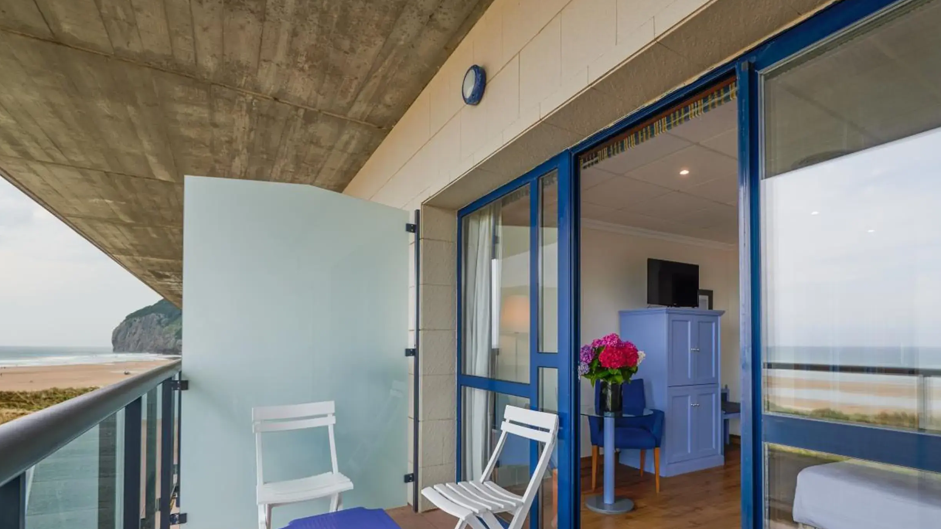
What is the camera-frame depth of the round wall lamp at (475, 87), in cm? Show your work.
Edges: (477, 64), (469, 105)
True size across the view ≈ 23.4 cm
Size in pixels = √((477 − 469)² + (105 − 64)²) = 42 px
Focal length ≈ 470 px
Depth = focal length × true size ÷ size in pixels = 470 × 23.4 ÷ 42 = 261.9 cm
